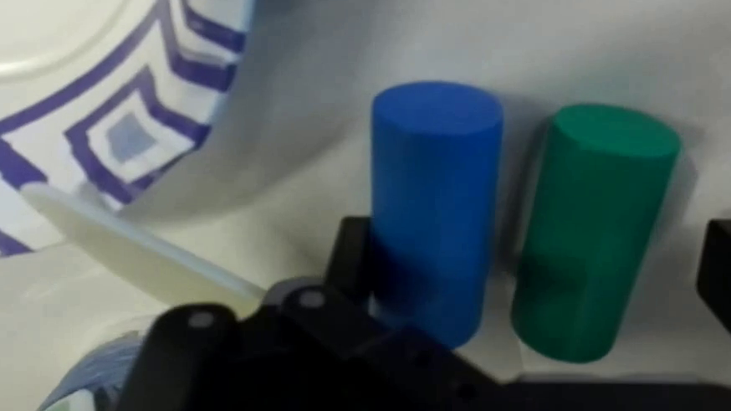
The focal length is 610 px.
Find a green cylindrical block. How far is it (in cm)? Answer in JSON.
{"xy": [613, 148], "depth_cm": 13.6}
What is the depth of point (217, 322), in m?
0.11
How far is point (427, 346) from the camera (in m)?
0.10
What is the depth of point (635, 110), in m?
0.15
